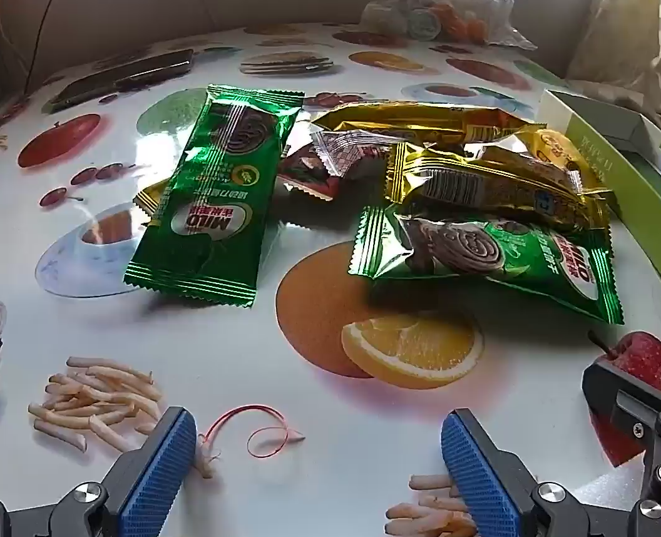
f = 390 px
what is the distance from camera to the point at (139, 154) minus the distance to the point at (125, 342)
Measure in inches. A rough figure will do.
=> 4 inches
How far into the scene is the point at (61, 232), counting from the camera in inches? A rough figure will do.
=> 7 inches
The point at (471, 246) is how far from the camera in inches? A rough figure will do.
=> 6 inches
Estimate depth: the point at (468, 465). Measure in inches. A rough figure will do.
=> 3 inches
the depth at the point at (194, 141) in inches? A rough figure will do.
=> 7 inches
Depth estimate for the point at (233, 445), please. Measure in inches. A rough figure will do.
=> 4 inches
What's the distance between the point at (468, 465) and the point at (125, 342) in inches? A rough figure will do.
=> 5 inches
